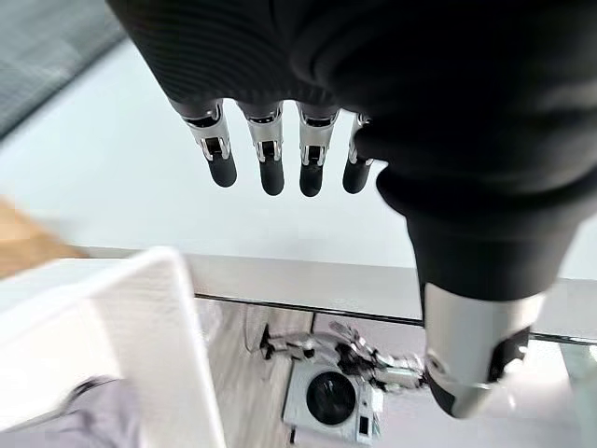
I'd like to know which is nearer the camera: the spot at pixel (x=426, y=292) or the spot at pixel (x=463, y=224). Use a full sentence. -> In this photo, of the spot at pixel (x=426, y=292) and the spot at pixel (x=463, y=224), the one closer to the camera is the spot at pixel (x=463, y=224).
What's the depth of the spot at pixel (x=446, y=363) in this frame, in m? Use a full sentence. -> The distance between the camera and the spot at pixel (x=446, y=363) comes out to 0.128 meters.
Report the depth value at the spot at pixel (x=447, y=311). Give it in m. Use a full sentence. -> Seen from the camera, the spot at pixel (x=447, y=311) lies at a depth of 0.108 meters.
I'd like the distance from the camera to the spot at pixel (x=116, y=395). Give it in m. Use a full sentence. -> The range from the camera to the spot at pixel (x=116, y=395) is 0.318 meters.
